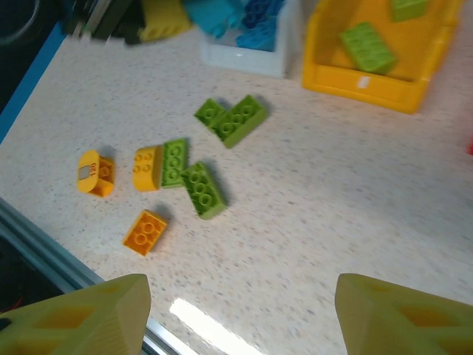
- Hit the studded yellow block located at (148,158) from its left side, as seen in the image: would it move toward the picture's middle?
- Yes
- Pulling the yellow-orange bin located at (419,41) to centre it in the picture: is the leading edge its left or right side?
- Left
